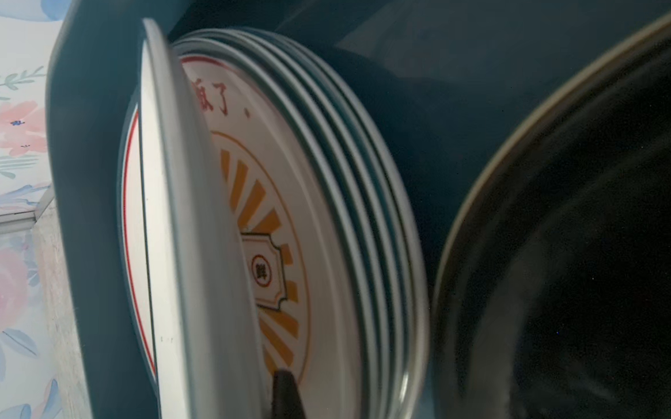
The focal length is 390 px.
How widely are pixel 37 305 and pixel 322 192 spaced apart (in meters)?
0.831

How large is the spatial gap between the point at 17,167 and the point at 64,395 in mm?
393

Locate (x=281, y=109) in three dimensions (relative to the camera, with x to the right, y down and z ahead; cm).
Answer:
(-1.7, -2.8, 11.5)

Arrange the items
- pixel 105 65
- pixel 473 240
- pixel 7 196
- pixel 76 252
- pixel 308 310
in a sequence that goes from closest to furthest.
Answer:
pixel 473 240, pixel 308 310, pixel 105 65, pixel 76 252, pixel 7 196

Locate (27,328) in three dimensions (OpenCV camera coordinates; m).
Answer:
(-0.597, 0.225, 0.650)

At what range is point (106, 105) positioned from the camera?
19.6cm

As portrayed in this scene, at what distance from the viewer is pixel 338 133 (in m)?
0.115

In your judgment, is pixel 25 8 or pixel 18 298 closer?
pixel 25 8

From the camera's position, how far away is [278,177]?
12.3cm

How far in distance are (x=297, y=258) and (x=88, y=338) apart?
158 mm

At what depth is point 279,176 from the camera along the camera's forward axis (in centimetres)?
12.2

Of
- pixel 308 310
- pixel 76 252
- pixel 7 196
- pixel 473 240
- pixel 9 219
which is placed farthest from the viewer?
pixel 9 219

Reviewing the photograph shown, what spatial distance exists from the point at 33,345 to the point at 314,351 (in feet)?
2.654

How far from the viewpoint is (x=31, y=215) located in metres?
0.662

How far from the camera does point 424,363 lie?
123mm

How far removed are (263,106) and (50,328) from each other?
719mm

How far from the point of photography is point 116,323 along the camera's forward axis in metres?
0.211

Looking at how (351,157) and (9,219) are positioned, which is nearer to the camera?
(351,157)

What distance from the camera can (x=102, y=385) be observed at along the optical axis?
0.201 meters

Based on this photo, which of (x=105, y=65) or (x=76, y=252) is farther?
(x=76, y=252)

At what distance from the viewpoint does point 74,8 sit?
136 millimetres

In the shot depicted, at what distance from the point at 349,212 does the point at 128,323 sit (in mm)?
176

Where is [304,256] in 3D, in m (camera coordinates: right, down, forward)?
(-0.011, 0.014, 0.123)
